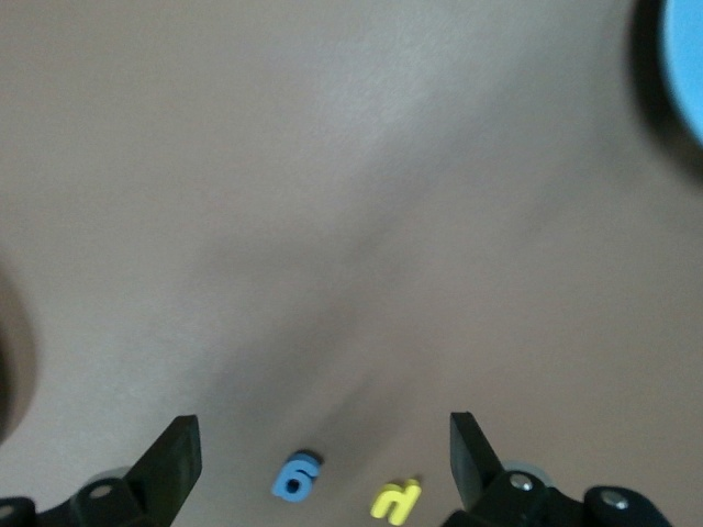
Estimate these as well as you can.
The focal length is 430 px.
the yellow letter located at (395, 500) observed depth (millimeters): 291
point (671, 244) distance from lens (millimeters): 274
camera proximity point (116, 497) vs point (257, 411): point (116, 497)
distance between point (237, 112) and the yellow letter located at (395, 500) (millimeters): 274
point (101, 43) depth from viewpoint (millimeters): 244
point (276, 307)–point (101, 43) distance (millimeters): 186
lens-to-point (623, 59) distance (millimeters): 254
